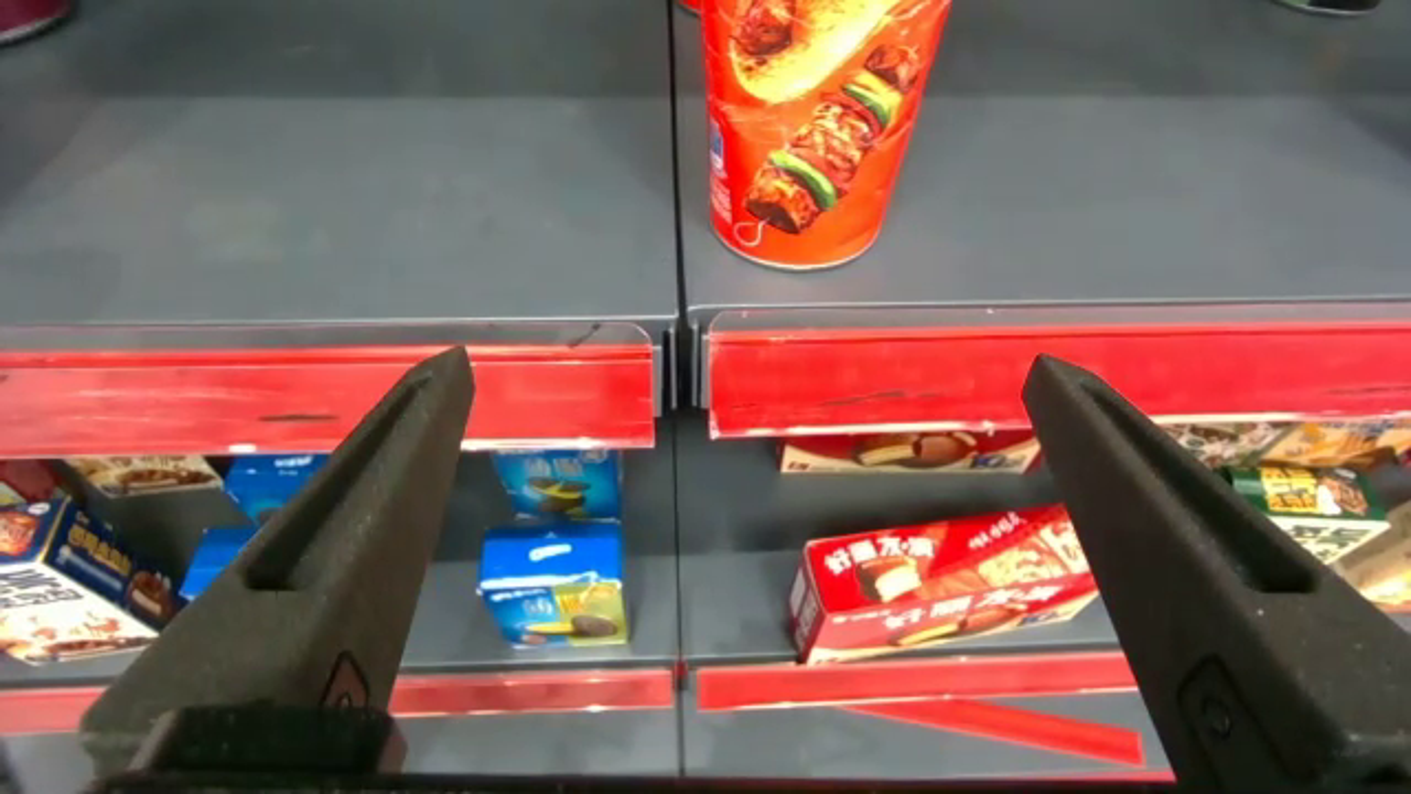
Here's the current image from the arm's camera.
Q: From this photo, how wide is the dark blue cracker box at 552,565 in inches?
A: Close to 3.8 inches.
